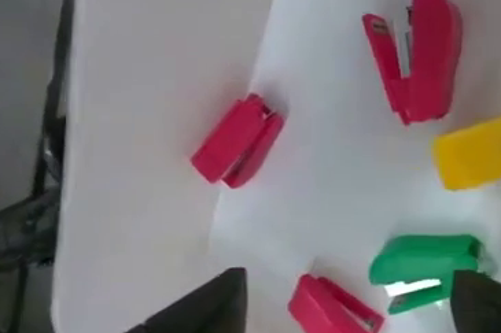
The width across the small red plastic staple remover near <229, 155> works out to 1.0 inches.
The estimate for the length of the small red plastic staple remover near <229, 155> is 1.6 inches.
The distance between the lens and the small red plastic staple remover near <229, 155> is 7.3 inches.
